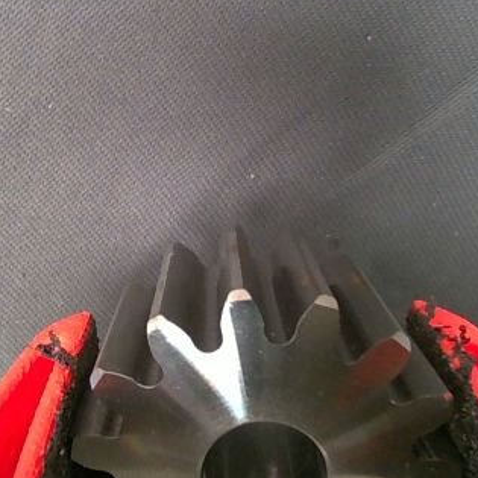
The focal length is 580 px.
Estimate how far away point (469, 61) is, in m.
0.113
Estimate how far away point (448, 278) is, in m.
0.127
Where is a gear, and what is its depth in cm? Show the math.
Location: (261, 405)
Edge pixels: (91, 386), (443, 386)
Size in pixels = 443 - 91 = 352 px
True size ≈ 4.4 cm
Distance from the camera = focal length * true size / size in pixels = 580 * 4.4 / 352 = 7.2 cm
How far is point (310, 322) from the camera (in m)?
0.070
